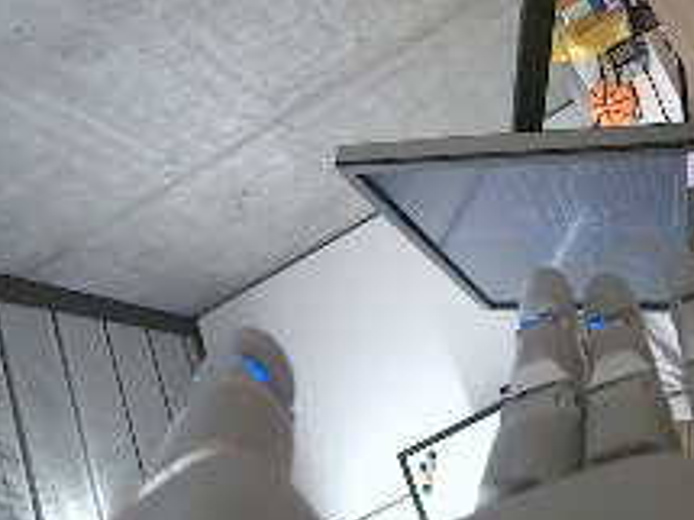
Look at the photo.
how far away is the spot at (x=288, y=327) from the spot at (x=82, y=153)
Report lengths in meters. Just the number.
1.06
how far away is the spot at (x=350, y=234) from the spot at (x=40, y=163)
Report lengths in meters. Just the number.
1.12
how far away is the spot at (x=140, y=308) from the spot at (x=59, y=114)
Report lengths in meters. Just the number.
1.02
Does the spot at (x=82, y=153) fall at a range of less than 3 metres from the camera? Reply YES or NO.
YES
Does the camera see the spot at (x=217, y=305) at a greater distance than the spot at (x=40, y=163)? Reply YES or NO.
YES
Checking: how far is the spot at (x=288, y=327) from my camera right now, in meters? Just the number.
2.64
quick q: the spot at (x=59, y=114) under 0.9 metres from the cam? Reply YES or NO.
NO
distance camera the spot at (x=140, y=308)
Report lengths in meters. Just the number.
2.55
